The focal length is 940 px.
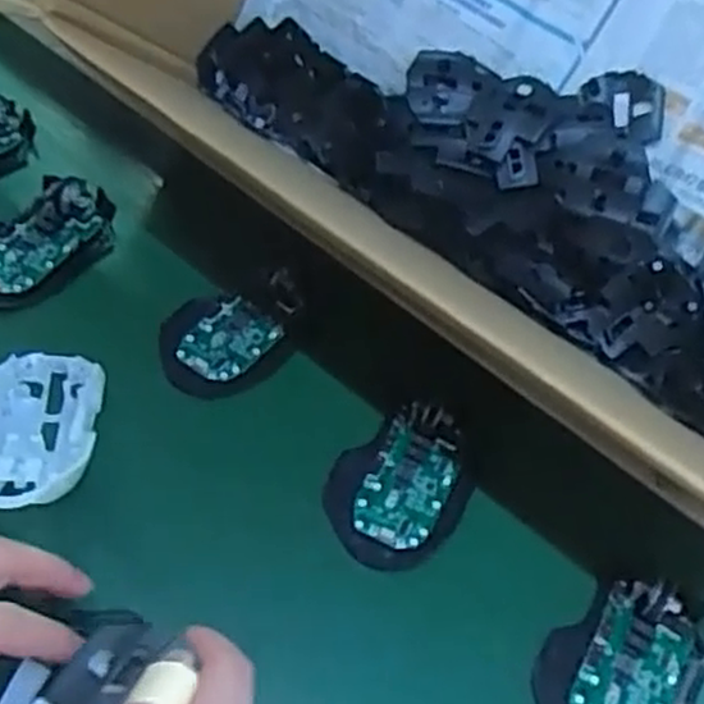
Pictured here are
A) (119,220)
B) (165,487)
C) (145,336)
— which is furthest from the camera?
(119,220)

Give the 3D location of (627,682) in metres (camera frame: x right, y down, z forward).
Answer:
(0.139, 0.167, 0.479)

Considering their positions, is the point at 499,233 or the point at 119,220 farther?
the point at 119,220

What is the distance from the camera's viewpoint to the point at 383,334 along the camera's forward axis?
0.747m

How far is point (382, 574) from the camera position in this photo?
19.95 inches

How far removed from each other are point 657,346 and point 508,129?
165 millimetres

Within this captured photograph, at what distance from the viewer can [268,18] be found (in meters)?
0.685

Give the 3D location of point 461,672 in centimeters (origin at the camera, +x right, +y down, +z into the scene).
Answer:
(5.5, 16.3, 48.0)

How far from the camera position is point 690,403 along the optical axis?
0.542 m

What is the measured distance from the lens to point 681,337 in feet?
1.834

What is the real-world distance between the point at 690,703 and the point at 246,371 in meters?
0.304

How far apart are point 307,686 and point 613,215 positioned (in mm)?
326

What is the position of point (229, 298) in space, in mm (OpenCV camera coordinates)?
(-79, -34, 603)

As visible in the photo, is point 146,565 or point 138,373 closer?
point 146,565

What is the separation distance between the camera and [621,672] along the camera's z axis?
0.482m

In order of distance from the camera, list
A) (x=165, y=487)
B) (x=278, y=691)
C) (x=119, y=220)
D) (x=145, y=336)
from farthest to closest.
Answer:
(x=119, y=220) → (x=145, y=336) → (x=165, y=487) → (x=278, y=691)

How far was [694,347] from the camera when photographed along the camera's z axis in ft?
1.817

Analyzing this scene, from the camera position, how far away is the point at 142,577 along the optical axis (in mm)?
490

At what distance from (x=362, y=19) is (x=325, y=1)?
32 mm

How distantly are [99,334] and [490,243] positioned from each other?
251mm

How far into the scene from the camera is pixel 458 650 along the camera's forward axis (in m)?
0.485

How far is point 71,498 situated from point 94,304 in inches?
5.64

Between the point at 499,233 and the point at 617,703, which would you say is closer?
the point at 617,703
